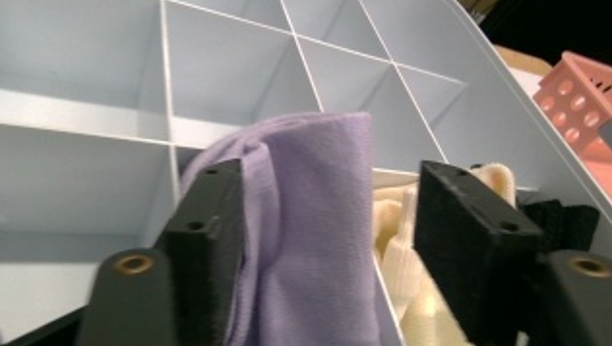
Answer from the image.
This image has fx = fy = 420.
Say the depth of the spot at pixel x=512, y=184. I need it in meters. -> 0.151 meters
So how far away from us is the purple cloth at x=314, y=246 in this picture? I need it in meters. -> 0.120 meters
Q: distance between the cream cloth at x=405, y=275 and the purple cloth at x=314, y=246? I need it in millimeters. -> 36 millimeters
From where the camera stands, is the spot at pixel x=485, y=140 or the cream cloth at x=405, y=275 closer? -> The cream cloth at x=405, y=275
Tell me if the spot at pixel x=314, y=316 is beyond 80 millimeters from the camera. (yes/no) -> Yes
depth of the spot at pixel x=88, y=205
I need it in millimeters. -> 139 millimeters
